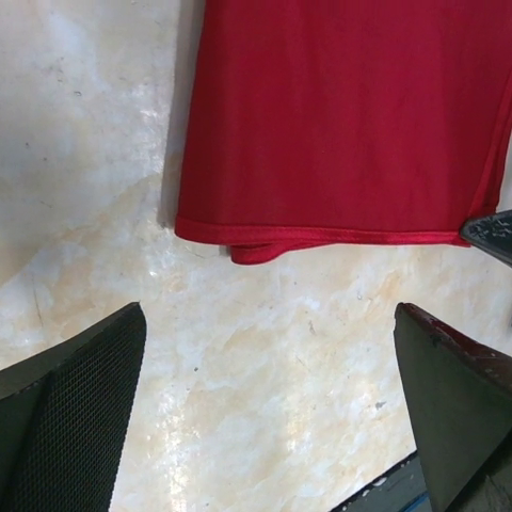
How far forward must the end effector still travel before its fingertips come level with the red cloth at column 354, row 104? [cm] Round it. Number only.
12

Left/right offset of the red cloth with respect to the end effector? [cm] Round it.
right 4

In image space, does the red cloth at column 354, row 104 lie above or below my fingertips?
above

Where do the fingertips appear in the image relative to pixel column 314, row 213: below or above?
below

